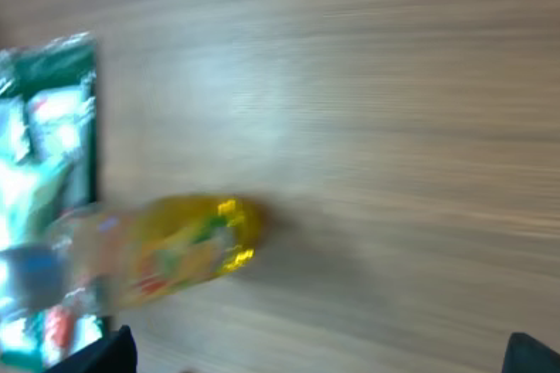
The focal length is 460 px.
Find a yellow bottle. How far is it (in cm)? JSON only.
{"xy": [145, 251], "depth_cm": 24.4}
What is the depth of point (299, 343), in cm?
31.8
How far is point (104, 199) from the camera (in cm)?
39.1
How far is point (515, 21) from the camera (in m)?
0.251
